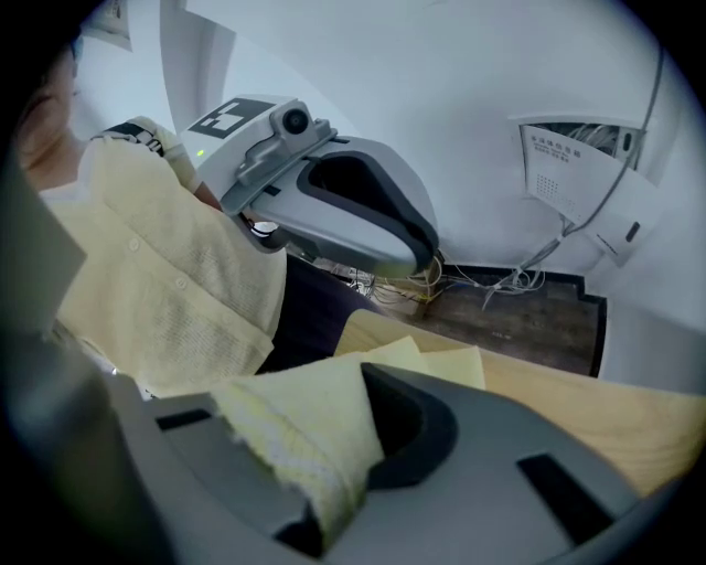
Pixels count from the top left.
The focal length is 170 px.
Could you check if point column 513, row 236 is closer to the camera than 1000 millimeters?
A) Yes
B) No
A
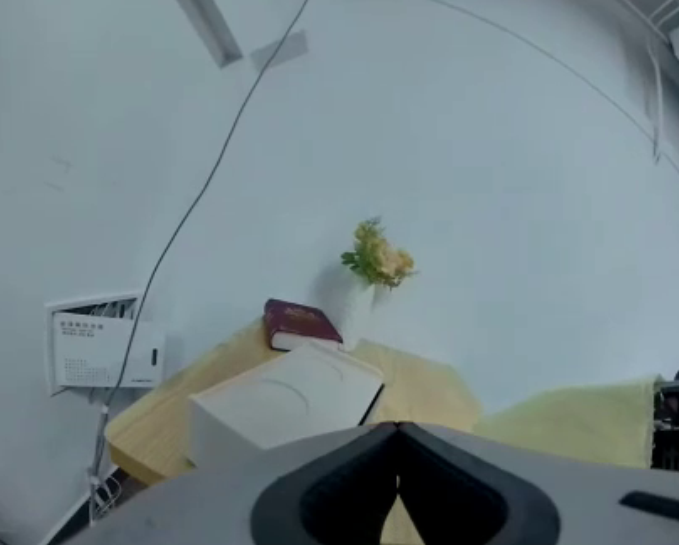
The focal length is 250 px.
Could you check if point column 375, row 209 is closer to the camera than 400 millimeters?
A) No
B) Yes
A
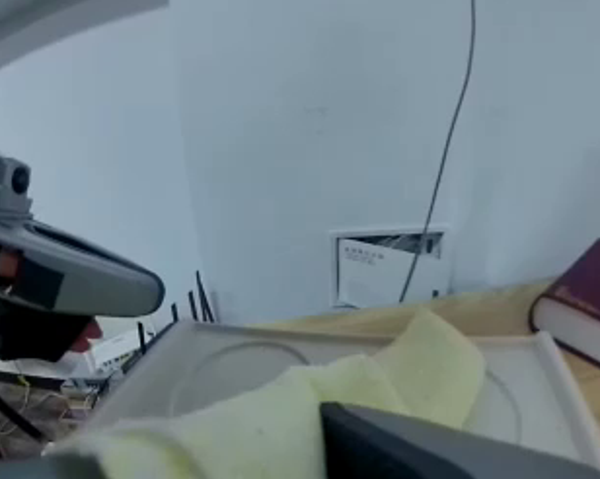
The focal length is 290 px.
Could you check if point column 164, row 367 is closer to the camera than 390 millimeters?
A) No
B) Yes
B
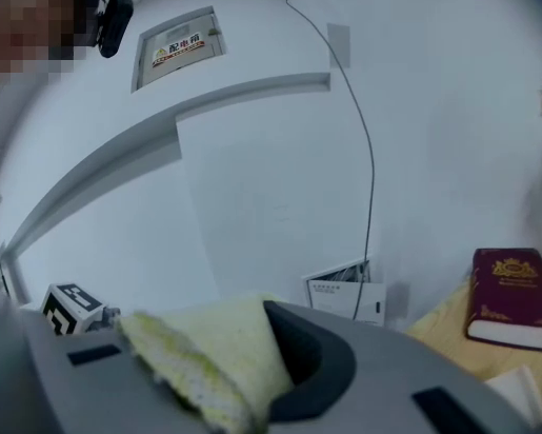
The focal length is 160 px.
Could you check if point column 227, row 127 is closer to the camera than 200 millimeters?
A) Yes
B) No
B
